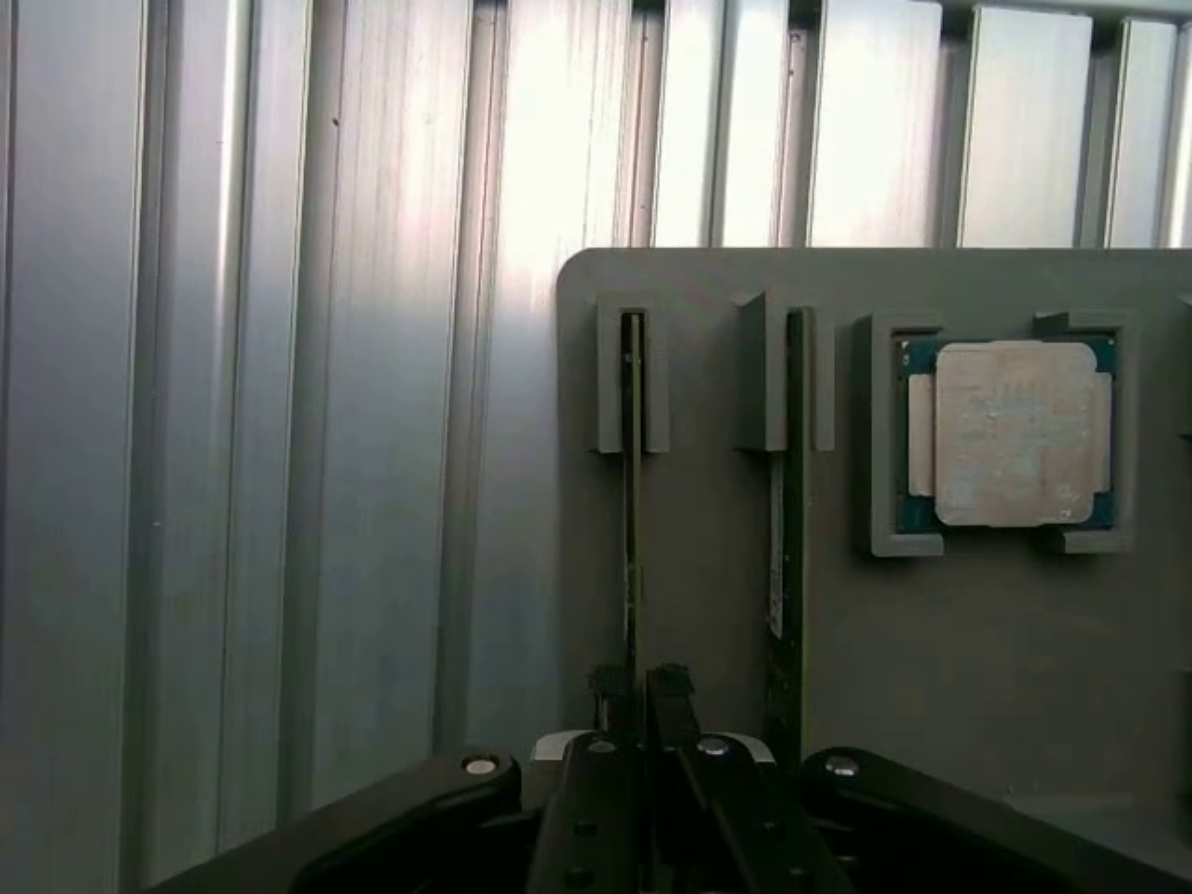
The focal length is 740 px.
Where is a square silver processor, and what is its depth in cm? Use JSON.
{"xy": [1015, 434], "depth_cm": 17.0}
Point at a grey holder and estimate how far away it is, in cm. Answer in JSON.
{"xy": [708, 615], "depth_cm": 18.2}
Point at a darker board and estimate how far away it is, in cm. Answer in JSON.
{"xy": [788, 505], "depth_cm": 16.6}
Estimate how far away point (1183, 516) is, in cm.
18.6
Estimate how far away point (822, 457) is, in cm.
18.0
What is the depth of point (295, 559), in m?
0.187
